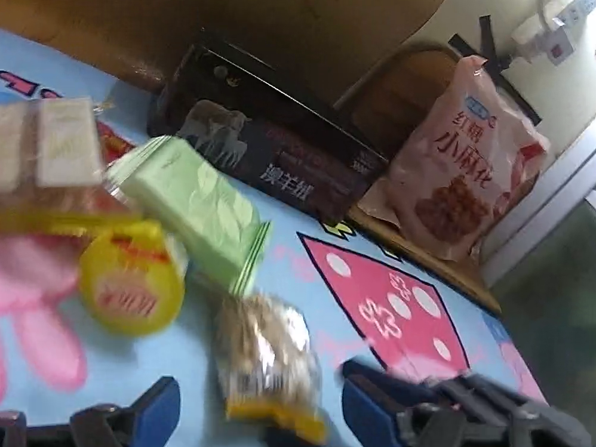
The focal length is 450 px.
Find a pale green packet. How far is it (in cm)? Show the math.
Position in the image: (175, 185)
Endpoints: (136, 148), (257, 268)
Span in the image = sqrt((257 - 136)^2 + (268 - 148)^2) = 170 px
Real span ≈ 8.7 cm
Distance = focal length * real span / span in the image = 450 * 8.7 / 170 = 23.0 cm
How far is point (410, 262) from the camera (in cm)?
49.4
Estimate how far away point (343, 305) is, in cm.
32.7
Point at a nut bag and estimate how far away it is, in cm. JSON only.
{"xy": [477, 153], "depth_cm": 47.0}
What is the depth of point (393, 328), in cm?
35.0
